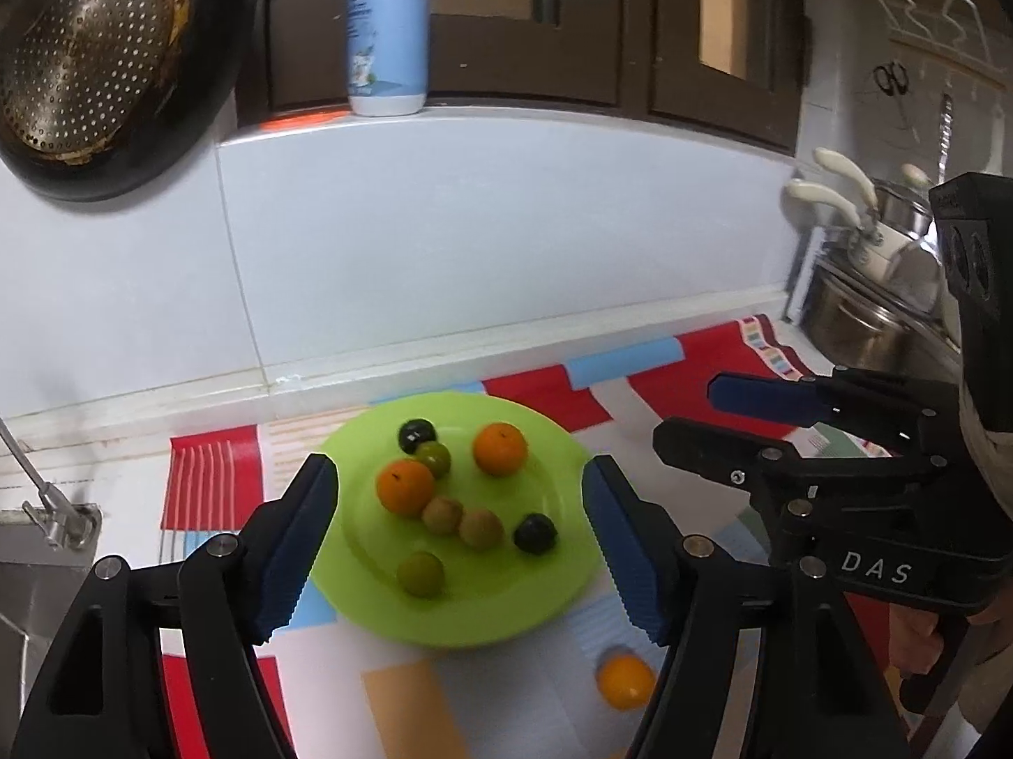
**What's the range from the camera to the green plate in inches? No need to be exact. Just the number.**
9

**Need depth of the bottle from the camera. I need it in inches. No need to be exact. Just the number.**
9

